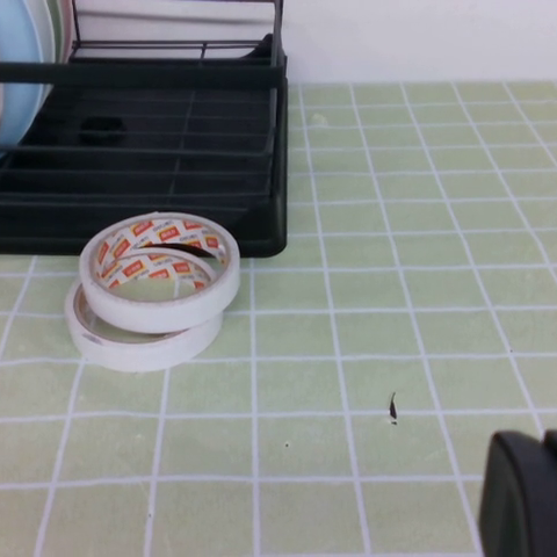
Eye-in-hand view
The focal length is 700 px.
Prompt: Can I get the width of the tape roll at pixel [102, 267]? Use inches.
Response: About 3.6 in

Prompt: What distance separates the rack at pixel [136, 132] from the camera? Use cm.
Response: About 56.2 cm

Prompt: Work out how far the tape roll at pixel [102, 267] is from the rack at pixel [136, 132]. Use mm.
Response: About 175 mm

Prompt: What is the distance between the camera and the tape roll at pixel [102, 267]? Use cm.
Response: About 42.7 cm

